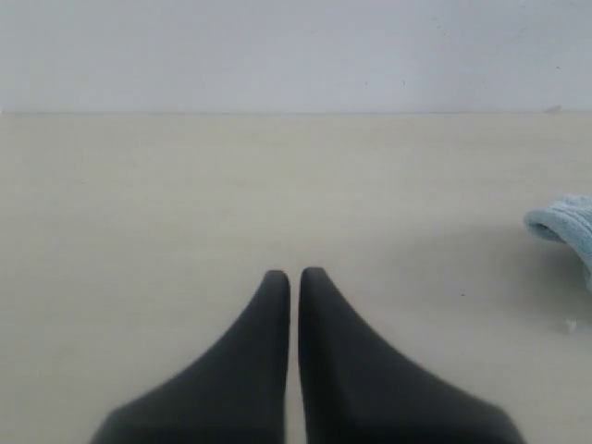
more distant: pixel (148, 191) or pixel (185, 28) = Pixel (185, 28)
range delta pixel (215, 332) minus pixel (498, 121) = -30 centimeters
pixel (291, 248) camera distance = 42 centimeters
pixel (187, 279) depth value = 38 centimeters
